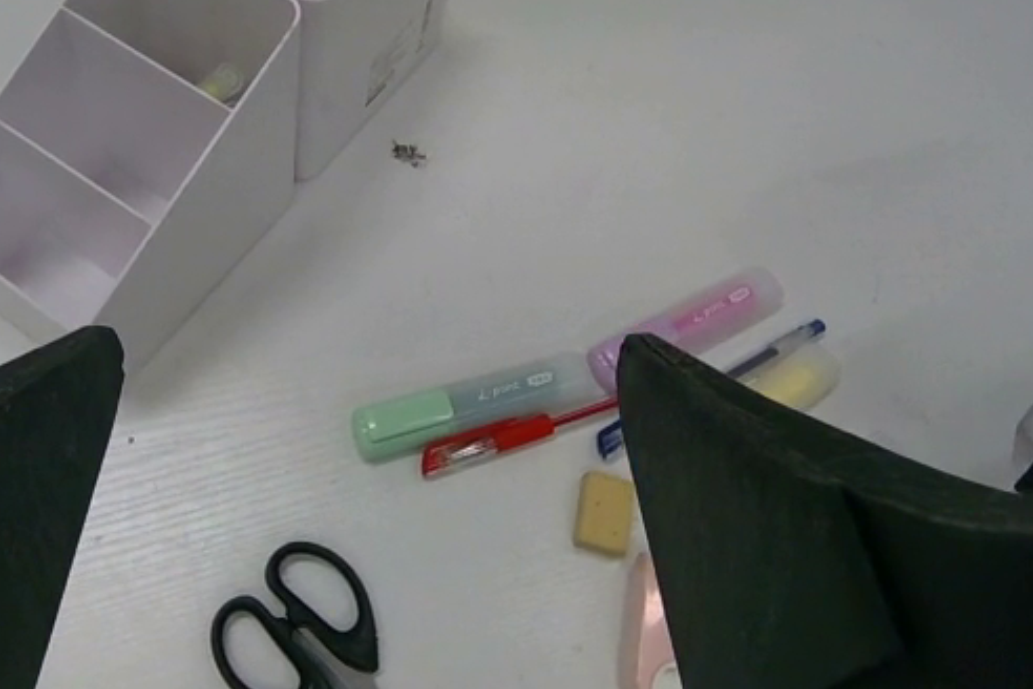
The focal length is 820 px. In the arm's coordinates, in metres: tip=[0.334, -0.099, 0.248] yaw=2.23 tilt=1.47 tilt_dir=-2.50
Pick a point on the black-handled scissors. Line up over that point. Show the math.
Black-handled scissors: pixel (334, 660)
Going straight down, the gripper lands at: (323, 596)
Error right in the picture ≈ 0.006 m
Error up in the picture ≈ -0.025 m
Picture right, in the arm's axes = (cos(yaw), sin(yaw)) = (cos(2.23), sin(2.23)) = (-0.612, 0.790)
Picture up, in the arm's axes = (-sin(yaw), cos(yaw)) = (-0.790, -0.612)
Move = error right * picture right + error up * picture up = 0.006 * (-0.612, 0.790) + (-0.025) * (-0.790, -0.612) = (0.016, 0.020) m
New position = tip + move = (0.334, -0.099) + (0.016, 0.020) = (0.350, -0.079) m
Length of the move = sqrt(0.016^2 + 0.020^2) = 0.026 m
Lined up before moving (within 0.02 m)? 0.026 >= 0.02, so no
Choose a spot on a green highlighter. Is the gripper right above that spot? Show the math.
Green highlighter: pixel (395, 427)
Going straight down, the gripper lands at: (323, 596)
Error right in the picture ≈ 0.028 m
Error up in the picture ≈ 0.069 m
Picture right, in the arm's axes = (cos(yaw), sin(yaw)) = (cos(2.23), sin(2.23)) = (-0.612, 0.790)
Picture up, in the arm's axes = (-sin(yaw), cos(yaw)) = (-0.790, -0.612)
Move = error right * picture right + error up * picture up = 0.028 * (-0.612, 0.790) + 0.069 * (-0.790, -0.612) = (-0.072, -0.020) m
New position = tip + move = (0.334, -0.099) + (-0.072, -0.020) = (0.262, -0.119) m
Length of the move = sqrt((-0.072)^2 + (-0.020)^2) = 0.075 m
Lined up (within 0.02 m)? 0.075 >= 0.02, so no
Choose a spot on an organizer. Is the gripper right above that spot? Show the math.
Organizer: pixel (135, 156)
Going straight down, the gripper lands at: (323, 596)
Error right in the picture ≈ -0.104 m
Error up in the picture ≈ 0.196 m
Picture right, in the arm's axes = (cos(yaw), sin(yaw)) = (cos(2.23), sin(2.23)) = (-0.612, 0.790)
Picture up, in the arm's axes = (-sin(yaw), cos(yaw)) = (-0.790, -0.612)
Move = error right * picture right + error up * picture up = -0.104 * (-0.612, 0.790) + 0.196 * (-0.790, -0.612) = (-0.091, -0.202) m
New position = tip + move = (0.334, -0.099) + (-0.091, -0.202) = (0.243, -0.301) m
Length of the move = sqrt((-0.091)^2 + (-0.202)^2) = 0.222 m
Lined up (within 0.02 m)? 0.222 >= 0.02, so no
